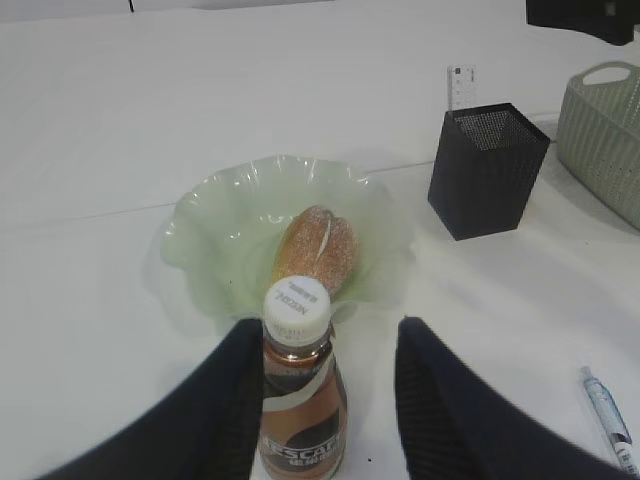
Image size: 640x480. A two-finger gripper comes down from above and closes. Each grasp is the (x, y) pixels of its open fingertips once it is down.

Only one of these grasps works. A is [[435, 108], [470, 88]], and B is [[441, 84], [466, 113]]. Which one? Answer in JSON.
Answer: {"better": "B", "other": "off_balance"}

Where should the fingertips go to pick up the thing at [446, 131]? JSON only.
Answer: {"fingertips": [[432, 100], [486, 98]]}

